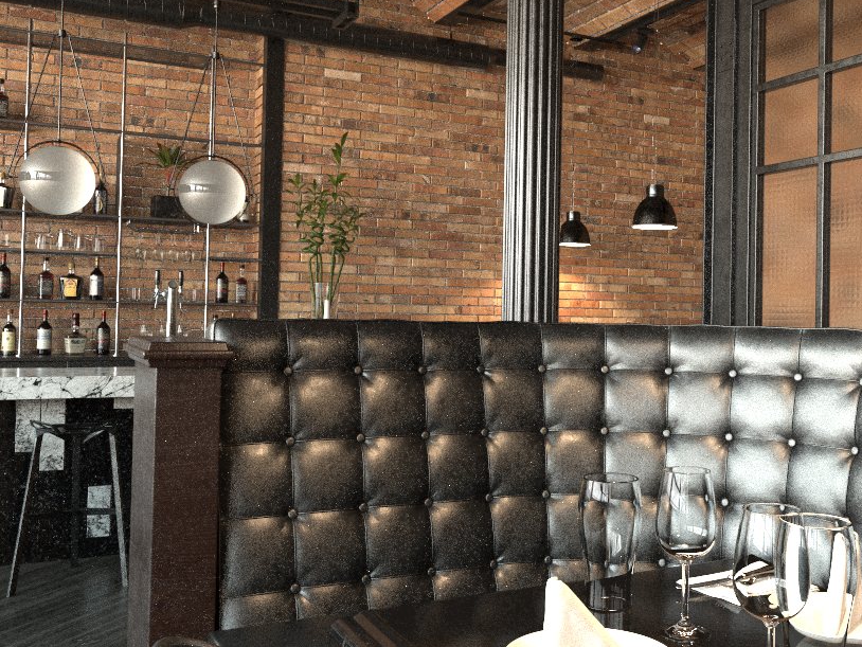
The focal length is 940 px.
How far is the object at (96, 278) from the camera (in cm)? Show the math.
Endpoints: (96, 257), (96, 300)
True span ≈ 28.8 cm
Span in pixels = 300 − 257 = 43 px
Distance from the camera = focal length × true span / span in pixels = 940 × 28.8 / 43 = 629.6 cm
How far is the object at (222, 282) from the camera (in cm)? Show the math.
Endpoints: (223, 261), (221, 303)
True span ≈ 29.7 cm
Span in pixels = √((223 − 221)² + (303 − 261)²) = 42 px
Distance from the camera = focal length × true span / span in pixels = 940 × 29.7 / 42 = 664.7 cm
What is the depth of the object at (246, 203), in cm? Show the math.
Endpoints: (247, 188), (245, 223)
True span ≈ 25.3 cm
Span in pixels = √((247 − 245)² + (223 − 188)²) = 35 px
Distance from the camera = focal length × true span / span in pixels = 940 × 25.3 / 35 = 679.5 cm
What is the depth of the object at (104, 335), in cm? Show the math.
Endpoints: (103, 310), (103, 355)
True span ≈ 30.5 cm
Span in pixels = 355 − 310 = 45 px
Distance from the camera = focal length × true span / span in pixels = 940 × 30.5 / 45 = 637.1 cm
